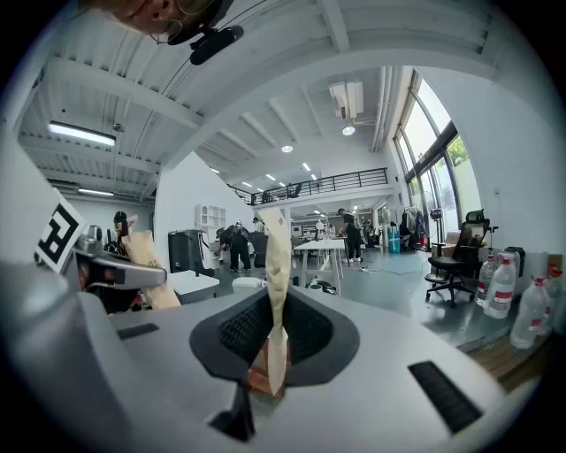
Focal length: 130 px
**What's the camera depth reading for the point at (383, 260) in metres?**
2.93 meters

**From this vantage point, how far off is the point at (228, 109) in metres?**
1.18 meters

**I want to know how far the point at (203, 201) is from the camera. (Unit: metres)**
3.69 meters

